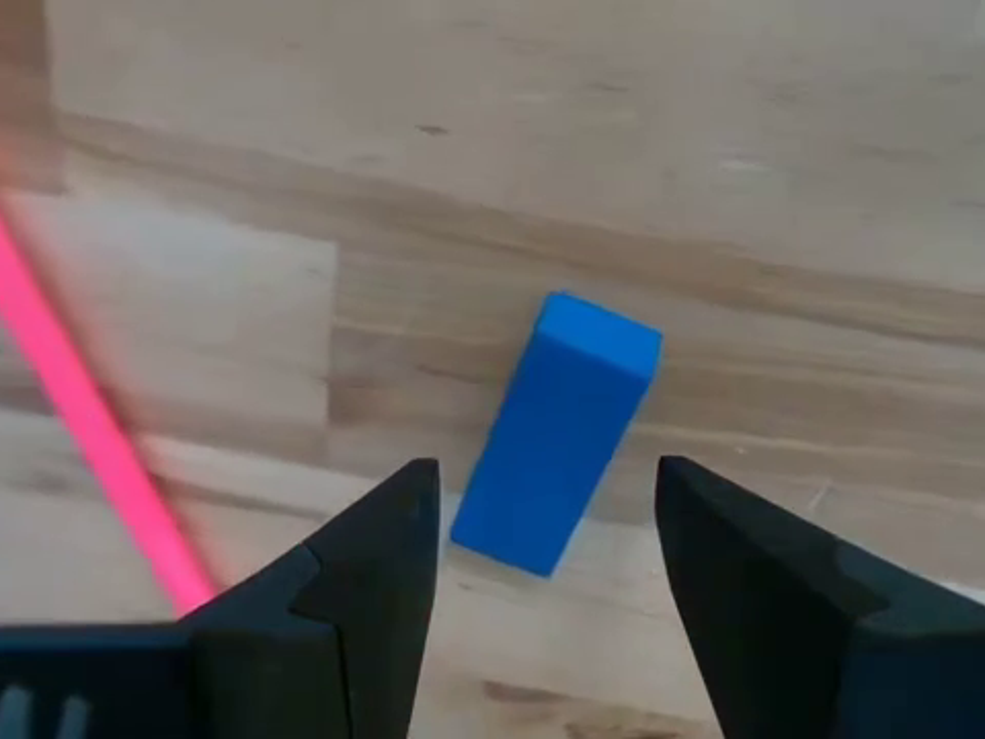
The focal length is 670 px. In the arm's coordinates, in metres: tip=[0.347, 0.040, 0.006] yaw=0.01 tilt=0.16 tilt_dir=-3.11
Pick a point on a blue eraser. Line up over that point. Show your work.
Blue eraser: pixel (587, 368)
Where the gripper would land: (560, 463)
Offset right in the image ~ 0.004 m
Offset up in the image ~ 0.018 m
Image right, in the arm's axes = (cos(yaw), sin(yaw)) = (cos(0.01), sin(0.01)) = (1.000, 0.010)
Image up, in the arm's axes = (-sin(yaw), cos(yaw)) = (-0.010, 1.000)
Move = offset right * image right + offset up * image up = 0.004 * (1.000, 0.010) + 0.018 * (-0.010, 1.000) = (0.004, 0.018) m
New position = tip + move = (0.347, 0.040) + (0.004, 0.018) = (0.351, 0.058) m
Length of the move = sqrt(0.004**2 + 0.018**2) = 0.018 m
Lined up before the move (within 0.02 m)? 0.018 < 0.02, so yes
